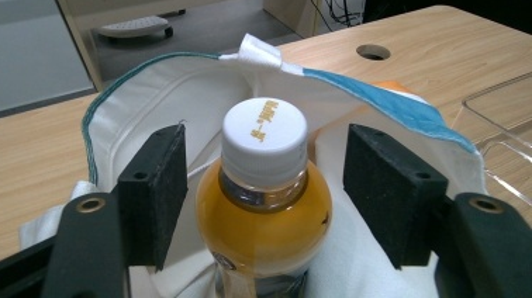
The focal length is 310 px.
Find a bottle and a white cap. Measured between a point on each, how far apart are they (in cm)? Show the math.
Bottle: at (263, 196), depth ≈ 10.8 cm
White cap: at (265, 128), depth ≈ 10.1 cm
Difference across the image ≈ 2.4 cm
Depth difference = 10.8 - 10.1 = 0.7 cm
Total distance = √(difference across the image² + depth difference²) = √(2.4² + 0.7²) = 2.5 cm
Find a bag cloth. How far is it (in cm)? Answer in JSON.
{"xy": [185, 87], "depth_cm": 19.4}
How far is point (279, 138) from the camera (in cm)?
9.8
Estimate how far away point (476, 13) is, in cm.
124.9
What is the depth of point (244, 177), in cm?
10.4
